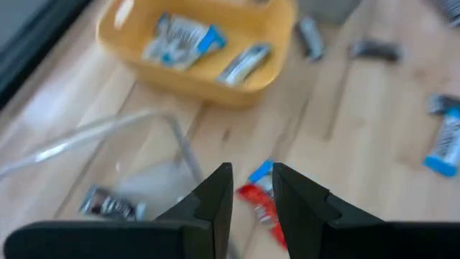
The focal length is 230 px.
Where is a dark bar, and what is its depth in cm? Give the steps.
Pixel: (108, 205)
Edges: (84, 198), (144, 212)
Span in pixels = sqrt((144 - 84)^2 + (212 - 198)^2) = 62 px
Real span ≈ 6.8 cm
Distance from the camera = focal length * real span / span in pixels = 230 * 6.8 / 62 = 25.2 cm
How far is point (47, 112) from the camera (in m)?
0.297
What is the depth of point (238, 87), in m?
0.237
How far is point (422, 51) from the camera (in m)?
0.355
